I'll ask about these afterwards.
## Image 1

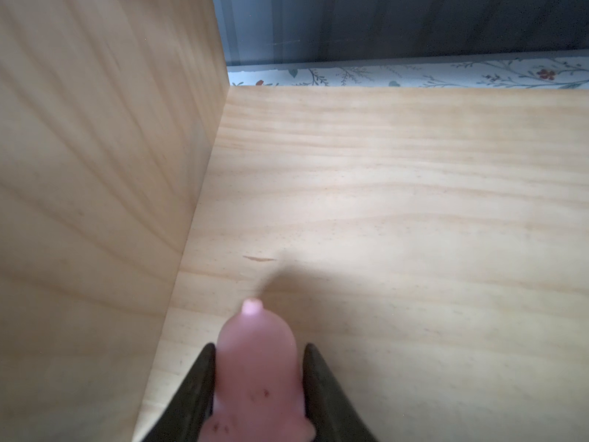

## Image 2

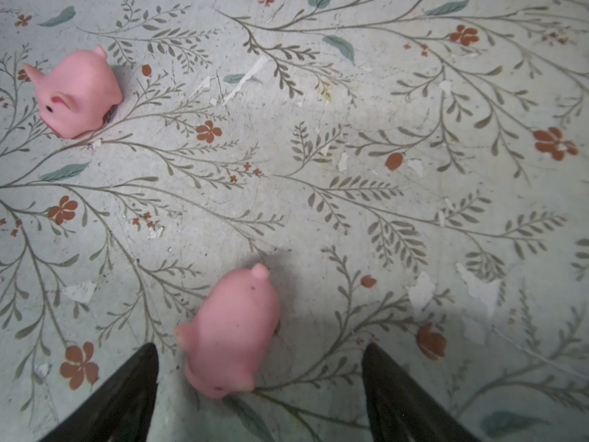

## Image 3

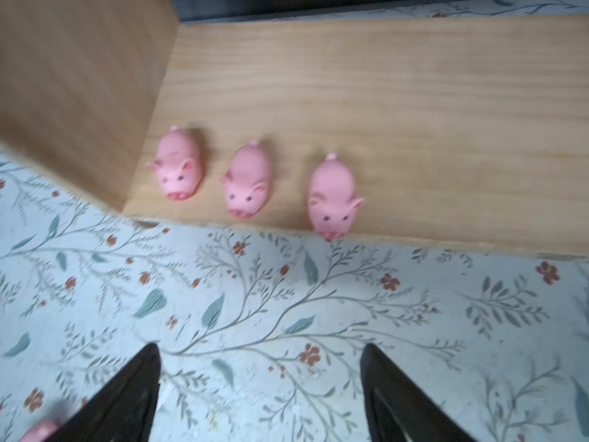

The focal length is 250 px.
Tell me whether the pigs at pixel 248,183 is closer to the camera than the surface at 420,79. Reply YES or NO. YES
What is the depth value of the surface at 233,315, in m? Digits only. 0.220
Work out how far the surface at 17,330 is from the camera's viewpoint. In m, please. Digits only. 0.206
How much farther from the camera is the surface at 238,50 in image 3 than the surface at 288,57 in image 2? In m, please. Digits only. 0.076
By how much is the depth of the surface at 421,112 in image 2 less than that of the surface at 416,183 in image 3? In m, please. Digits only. 0.043
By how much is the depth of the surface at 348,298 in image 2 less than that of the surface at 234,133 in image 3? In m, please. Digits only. 0.082
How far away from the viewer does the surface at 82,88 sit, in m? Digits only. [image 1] 0.057
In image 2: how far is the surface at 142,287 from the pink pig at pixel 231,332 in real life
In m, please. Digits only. 0.056
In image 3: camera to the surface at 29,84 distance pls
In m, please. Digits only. 0.105
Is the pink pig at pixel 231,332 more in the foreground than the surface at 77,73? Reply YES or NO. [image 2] YES
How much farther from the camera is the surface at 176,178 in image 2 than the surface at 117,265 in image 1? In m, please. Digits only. 0.052
